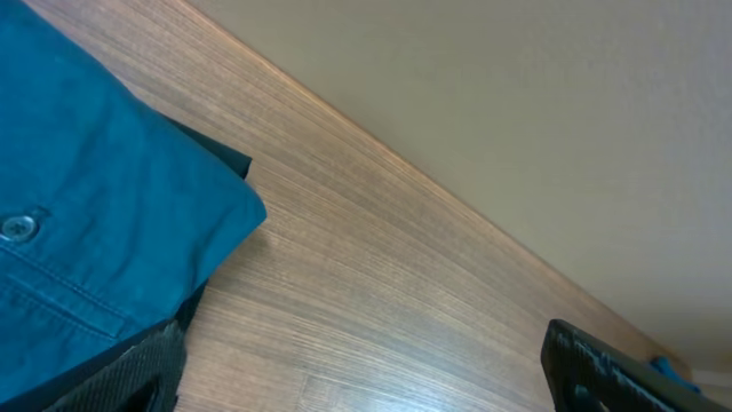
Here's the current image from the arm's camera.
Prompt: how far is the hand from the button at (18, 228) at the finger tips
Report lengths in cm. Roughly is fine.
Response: Looks like 20 cm.

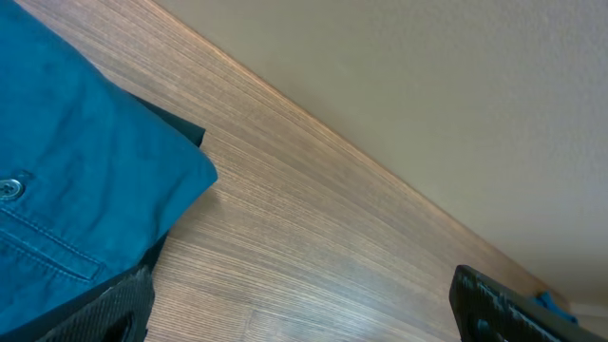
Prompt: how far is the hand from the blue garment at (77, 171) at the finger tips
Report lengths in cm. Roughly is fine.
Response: Looks like 20 cm.

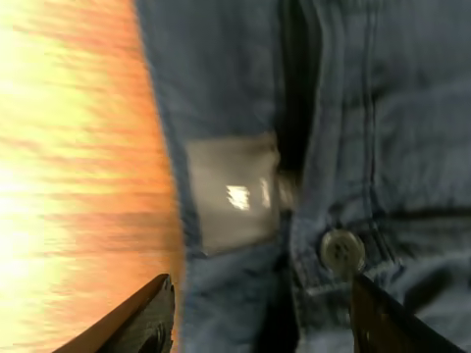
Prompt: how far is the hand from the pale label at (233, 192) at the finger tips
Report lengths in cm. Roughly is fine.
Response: Looks like 4 cm.

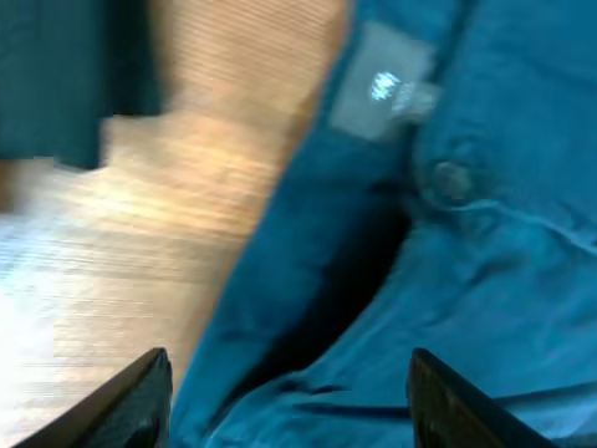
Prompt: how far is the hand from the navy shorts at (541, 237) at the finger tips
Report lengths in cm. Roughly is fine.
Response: Looks like 18 cm.

